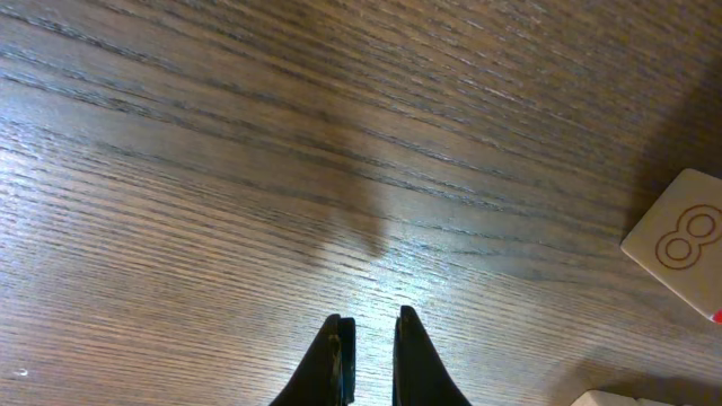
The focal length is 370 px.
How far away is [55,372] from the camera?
0.11 meters

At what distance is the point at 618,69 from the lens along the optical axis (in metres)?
0.09

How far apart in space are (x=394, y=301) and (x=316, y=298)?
0.02 meters

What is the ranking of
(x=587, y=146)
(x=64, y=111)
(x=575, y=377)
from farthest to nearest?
(x=575, y=377), (x=587, y=146), (x=64, y=111)

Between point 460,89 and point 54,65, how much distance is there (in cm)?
8.4

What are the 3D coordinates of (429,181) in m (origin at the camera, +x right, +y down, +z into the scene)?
(0.018, -0.006, 0.095)

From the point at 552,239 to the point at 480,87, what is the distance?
5.5 centimetres

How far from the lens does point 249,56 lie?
7.5 cm

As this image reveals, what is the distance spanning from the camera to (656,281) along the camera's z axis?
127 mm

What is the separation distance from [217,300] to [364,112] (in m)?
0.07

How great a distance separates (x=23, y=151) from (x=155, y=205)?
0.03m

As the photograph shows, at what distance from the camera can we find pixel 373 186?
9.4 cm

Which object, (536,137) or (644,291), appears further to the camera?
(644,291)

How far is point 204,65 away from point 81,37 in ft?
0.07

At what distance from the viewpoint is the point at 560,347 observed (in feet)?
0.46

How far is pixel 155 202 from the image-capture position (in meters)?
0.09

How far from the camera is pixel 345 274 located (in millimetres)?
107

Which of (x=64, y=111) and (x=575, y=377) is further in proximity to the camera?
(x=575, y=377)

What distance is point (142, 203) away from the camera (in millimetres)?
88

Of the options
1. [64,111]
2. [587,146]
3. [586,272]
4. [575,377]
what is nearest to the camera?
[64,111]

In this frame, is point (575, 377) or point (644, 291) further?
point (575, 377)

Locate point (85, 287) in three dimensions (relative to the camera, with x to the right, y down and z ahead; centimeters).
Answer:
(-7.4, 2.2, 9.7)

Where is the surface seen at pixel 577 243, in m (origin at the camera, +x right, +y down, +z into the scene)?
(0.067, 0.012, 0.113)
